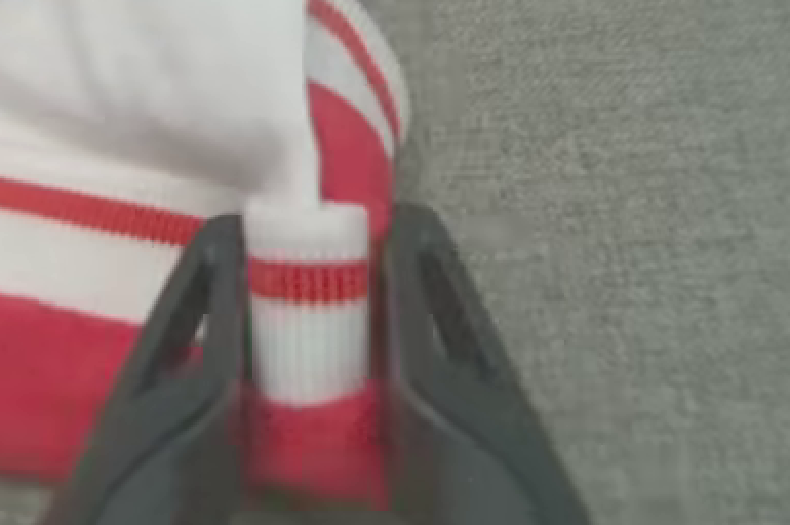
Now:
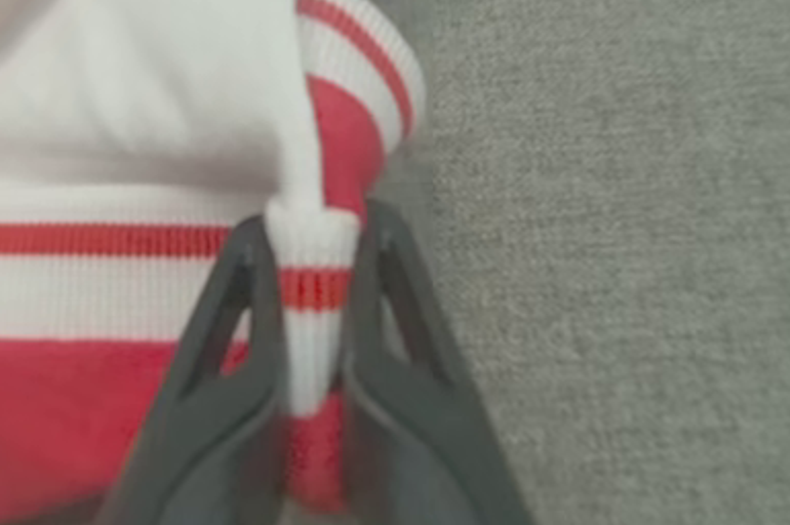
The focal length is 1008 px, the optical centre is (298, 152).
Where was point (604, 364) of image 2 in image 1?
[612, 179]
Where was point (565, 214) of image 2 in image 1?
[568, 35]
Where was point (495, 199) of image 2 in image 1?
[494, 24]
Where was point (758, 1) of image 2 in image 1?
out of view
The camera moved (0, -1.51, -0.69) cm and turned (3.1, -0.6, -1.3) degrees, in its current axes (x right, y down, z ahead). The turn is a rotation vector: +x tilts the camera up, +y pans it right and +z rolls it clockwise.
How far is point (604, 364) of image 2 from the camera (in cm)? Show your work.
In image 1: (612, 179)
Lens distortion: small
With the camera's turn undone = (612, 179) rotated by (-3.1, 0.6, 1.3) degrees = (623, 241)
Shift in y = 241 - 364 = -123 px
Pixels from centre = 241 - 152 = 89 px
Depth = (focal length * move down - pixels from centre * move ahead) / shift = (1008 * (-1.51) - 89 * (-0.69)) / (-123) = (-1522.08 - (-61.41)) / (-123) = -1460.67 / (-123) = 11.9 cm
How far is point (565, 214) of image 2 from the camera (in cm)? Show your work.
In image 1: (568, 35)
Lens distortion: small
With the camera's turn undone = (568, 35) rotated by (-3.1, 0.6, 1.3) degrees = (580, 96)
Shift in y = 96 - 214 = -118 px
Pixels from centre = 96 - 152 = -56 px
Depth = (focal length * move down - pixels from centre * move ahead) / shift = (1008 * (-1.51) - (-56) * (-0.69)) / (-118) = (-1522.08 - 38.64) / (-118) = -1560.72 / (-118) = 13.2 cm
